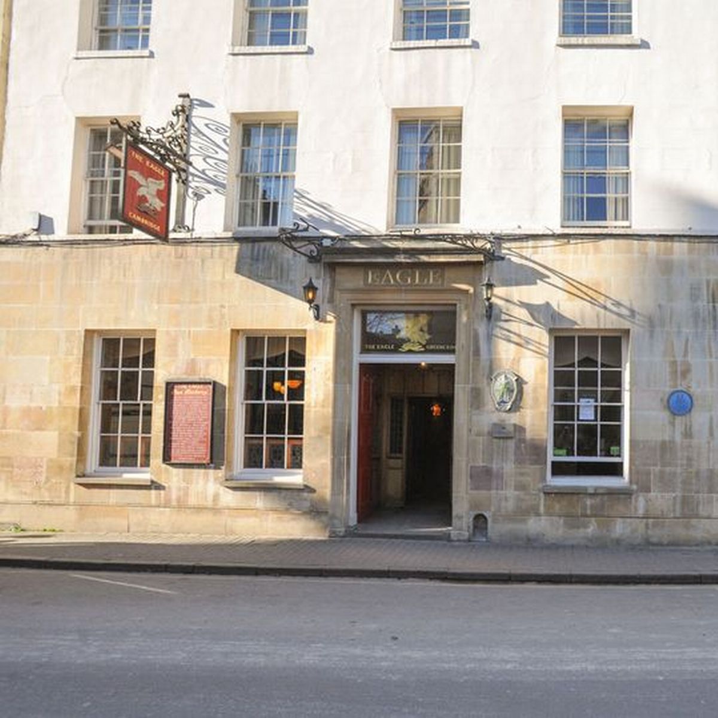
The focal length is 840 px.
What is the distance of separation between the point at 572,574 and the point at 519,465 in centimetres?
285

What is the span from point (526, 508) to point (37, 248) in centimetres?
941

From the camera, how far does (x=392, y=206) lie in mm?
14188

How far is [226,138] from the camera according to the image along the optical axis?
14.5 meters

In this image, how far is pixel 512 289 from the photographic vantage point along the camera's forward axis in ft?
44.4

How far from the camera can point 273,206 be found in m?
14.7

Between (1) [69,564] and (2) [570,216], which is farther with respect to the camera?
(2) [570,216]

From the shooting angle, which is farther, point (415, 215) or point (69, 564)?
point (415, 215)

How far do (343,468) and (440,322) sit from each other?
9.51 feet

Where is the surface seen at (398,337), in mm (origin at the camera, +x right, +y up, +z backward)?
(669, 357, -14180)

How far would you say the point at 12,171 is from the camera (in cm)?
1497

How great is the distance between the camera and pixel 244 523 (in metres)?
13.9

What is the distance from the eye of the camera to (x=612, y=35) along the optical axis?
13969 mm

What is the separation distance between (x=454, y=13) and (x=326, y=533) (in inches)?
356

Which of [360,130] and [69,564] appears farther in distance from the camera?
[360,130]

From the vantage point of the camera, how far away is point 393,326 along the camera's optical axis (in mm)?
14227

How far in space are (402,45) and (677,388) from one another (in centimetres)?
720

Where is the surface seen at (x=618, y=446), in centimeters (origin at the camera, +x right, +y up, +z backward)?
(416, -139, -1349)

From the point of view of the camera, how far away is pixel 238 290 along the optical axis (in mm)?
14195

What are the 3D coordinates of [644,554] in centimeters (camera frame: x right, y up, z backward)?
(415, -285, -1226)

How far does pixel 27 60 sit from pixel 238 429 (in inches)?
304
